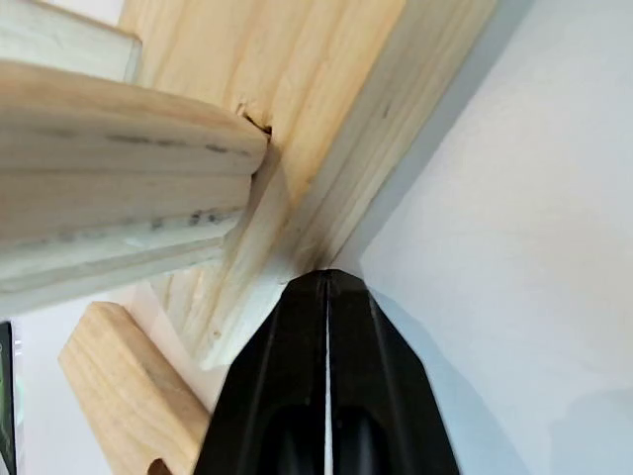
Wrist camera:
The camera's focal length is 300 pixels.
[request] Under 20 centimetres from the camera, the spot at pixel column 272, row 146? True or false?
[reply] true
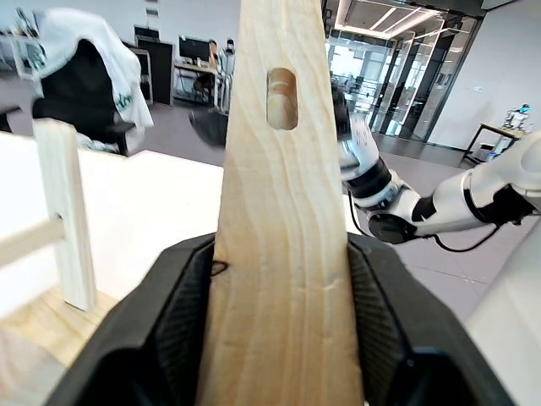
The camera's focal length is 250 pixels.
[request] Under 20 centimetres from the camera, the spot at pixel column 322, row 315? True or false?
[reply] true
